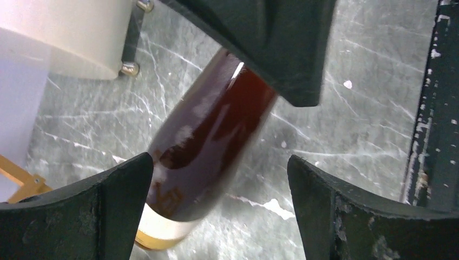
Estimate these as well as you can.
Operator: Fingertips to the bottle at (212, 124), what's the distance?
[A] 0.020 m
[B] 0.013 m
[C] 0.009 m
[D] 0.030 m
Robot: [D]
